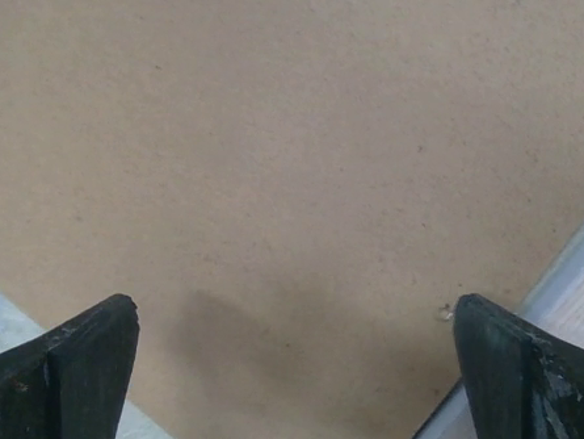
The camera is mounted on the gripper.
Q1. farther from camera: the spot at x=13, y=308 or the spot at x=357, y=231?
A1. the spot at x=13, y=308

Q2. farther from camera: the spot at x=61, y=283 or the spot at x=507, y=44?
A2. the spot at x=61, y=283

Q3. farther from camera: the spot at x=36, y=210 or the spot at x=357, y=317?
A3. the spot at x=36, y=210

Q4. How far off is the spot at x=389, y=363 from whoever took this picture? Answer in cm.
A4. around 16.5 cm

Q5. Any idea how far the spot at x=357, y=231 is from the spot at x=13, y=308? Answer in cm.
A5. around 12.2 cm

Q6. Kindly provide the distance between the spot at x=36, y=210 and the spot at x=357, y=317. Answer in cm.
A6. around 11.3 cm

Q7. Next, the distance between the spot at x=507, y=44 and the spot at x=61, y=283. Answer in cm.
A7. around 15.6 cm

